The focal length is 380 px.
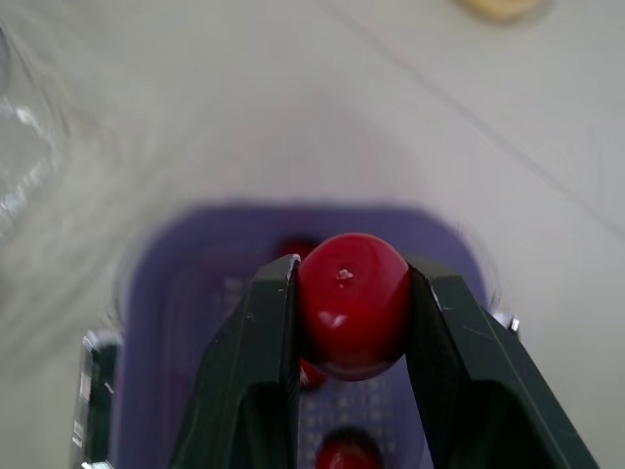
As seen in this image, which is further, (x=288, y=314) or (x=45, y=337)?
(x=45, y=337)

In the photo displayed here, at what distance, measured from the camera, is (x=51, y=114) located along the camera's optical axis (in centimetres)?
23.6

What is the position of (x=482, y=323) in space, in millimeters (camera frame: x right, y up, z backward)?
(29, -15, -64)

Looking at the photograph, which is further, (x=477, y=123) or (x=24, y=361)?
(x=477, y=123)

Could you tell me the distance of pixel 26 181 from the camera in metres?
0.225

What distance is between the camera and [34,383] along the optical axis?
19.4cm

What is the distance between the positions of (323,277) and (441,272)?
0.024m

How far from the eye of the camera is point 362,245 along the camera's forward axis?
0.270ft

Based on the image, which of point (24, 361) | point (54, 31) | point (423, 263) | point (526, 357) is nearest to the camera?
point (526, 357)

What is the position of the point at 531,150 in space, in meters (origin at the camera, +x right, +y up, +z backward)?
(0.165, 0.064, -0.284)

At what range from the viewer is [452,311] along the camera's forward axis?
0.066 metres

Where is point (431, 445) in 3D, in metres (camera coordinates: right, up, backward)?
(0.022, -0.039, -0.070)

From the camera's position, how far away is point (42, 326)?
0.201 m

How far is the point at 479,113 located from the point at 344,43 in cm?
11.5

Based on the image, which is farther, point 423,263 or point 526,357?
point 423,263

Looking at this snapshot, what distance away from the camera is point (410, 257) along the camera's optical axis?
89mm

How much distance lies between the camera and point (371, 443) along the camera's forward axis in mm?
195

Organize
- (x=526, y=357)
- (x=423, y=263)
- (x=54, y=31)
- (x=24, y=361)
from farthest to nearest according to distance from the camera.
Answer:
(x=54, y=31) → (x=24, y=361) → (x=423, y=263) → (x=526, y=357)

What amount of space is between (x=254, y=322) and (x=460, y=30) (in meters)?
0.325

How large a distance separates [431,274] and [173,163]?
7.97 inches

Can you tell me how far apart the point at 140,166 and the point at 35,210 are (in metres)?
0.064

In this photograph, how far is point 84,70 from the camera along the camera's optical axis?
24.8cm
